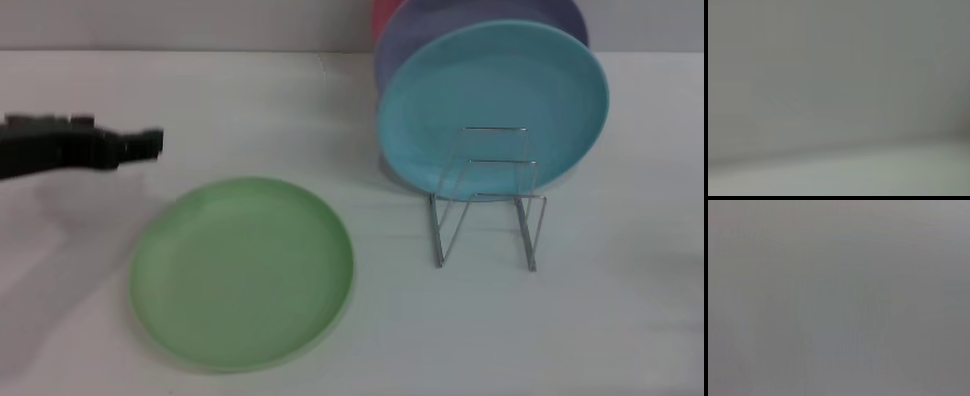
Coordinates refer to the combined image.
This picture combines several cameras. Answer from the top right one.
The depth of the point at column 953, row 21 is 418 mm.
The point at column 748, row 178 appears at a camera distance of 433 mm.
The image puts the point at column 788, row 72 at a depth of 403 mm.
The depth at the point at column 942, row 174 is 457 mm.
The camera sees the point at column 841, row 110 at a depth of 441 mm.
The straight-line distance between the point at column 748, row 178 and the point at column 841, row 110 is 85 mm.
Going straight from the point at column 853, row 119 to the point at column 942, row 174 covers 83 mm.
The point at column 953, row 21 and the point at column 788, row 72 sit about 123 mm from each other.
